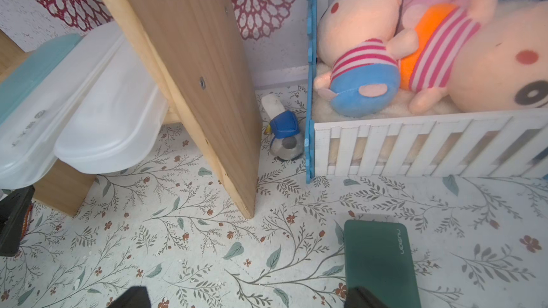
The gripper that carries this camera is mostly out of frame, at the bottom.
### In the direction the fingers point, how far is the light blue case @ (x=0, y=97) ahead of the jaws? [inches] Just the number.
7.3

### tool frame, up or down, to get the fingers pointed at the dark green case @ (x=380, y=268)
down

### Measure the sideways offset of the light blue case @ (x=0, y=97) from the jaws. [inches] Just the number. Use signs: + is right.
-10.9

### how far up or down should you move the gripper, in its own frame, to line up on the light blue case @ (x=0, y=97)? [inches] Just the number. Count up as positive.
2.2

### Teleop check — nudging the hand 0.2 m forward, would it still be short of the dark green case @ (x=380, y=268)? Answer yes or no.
No.

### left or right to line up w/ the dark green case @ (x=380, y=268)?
right

